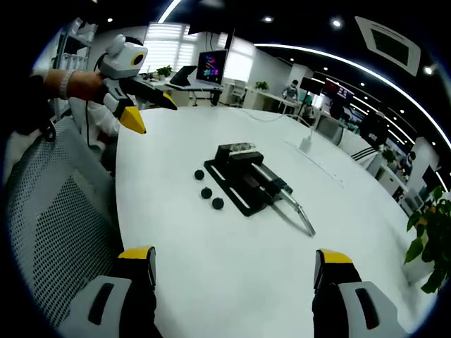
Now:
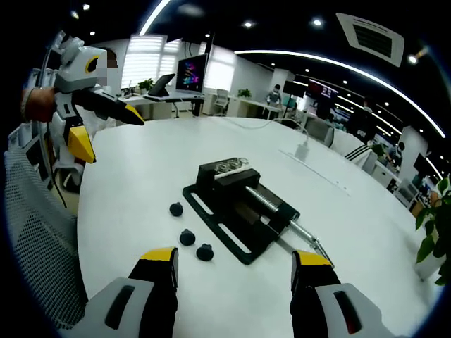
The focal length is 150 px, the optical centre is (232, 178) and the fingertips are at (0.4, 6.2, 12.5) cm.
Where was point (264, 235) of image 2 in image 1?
[261, 196]
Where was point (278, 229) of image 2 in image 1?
[272, 194]
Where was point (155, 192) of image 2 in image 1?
[180, 161]
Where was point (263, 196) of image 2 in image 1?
[263, 171]
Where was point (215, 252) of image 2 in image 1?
[225, 204]
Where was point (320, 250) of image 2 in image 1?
[302, 214]
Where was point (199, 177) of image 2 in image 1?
[218, 154]
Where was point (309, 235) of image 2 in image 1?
[294, 201]
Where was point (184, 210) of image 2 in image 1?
[205, 176]
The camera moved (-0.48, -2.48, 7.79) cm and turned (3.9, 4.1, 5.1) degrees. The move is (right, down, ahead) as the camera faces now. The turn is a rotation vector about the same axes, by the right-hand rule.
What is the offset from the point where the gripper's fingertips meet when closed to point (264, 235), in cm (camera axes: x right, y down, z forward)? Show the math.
Same point in image 1: (261, 196)
Lens distortion: too large to triangulate
Depth ≈ 16.5 cm
Right of the camera ≈ 3.8 cm
Down from the camera ≈ 6.7 cm
From the fingertips = (right, down, depth) - fingertips = (3.8, 6.7, 16.5) - (0.4, 6.2, 12.5) = (3.4, 0.5, 4.0) cm
Would closing now pinch that exact spot? no
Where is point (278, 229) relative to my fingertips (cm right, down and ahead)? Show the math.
Same point in image 1: (272, 194)
Lens distortion: too large to triangulate
Depth ≈ 17.1 cm
Right of the camera ≈ 5.7 cm
Down from the camera ≈ 6.2 cm
From the fingertips = (right, down, depth) - fingertips = (5.7, 6.2, 17.1) - (0.4, 6.2, 12.5) = (5.3, 0.0, 4.6) cm
Would closing now pinch that exact spot? no
